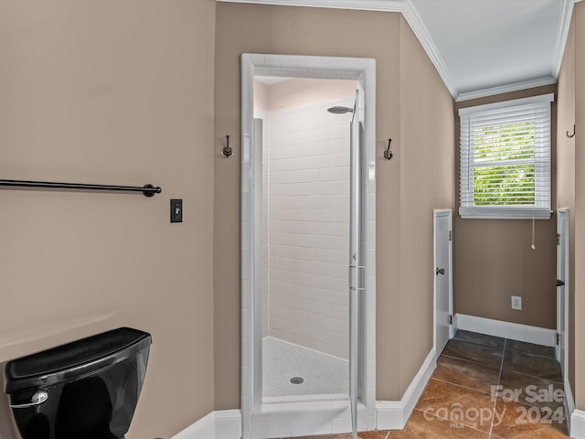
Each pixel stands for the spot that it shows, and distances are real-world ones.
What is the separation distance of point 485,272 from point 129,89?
357 cm

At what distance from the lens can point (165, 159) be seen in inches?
63.9

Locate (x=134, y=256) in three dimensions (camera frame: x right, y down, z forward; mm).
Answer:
(-701, 164, 1491)

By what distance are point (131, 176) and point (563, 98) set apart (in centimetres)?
307

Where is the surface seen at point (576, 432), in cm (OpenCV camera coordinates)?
(162, 121, 192)

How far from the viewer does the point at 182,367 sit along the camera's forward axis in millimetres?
1715

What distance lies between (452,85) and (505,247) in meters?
1.69

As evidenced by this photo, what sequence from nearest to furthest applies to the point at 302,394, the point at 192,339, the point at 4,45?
1. the point at 4,45
2. the point at 192,339
3. the point at 302,394

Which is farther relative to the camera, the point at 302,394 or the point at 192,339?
the point at 302,394

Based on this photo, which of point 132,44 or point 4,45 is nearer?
point 4,45

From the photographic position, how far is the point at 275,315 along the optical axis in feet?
11.1

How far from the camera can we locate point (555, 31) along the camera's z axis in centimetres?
233

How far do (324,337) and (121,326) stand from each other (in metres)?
2.02

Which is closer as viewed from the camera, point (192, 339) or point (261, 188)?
point (192, 339)

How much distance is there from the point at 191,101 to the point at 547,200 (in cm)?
322

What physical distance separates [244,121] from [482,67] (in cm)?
231

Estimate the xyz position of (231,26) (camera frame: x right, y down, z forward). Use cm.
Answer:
(-34, -108, 187)

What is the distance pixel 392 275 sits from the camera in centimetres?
201

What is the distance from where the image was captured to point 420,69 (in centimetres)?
240

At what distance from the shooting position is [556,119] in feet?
9.94

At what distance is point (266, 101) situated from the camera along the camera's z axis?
11.1ft

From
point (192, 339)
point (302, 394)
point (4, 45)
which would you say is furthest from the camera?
point (302, 394)

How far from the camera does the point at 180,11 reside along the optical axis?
1.68 metres
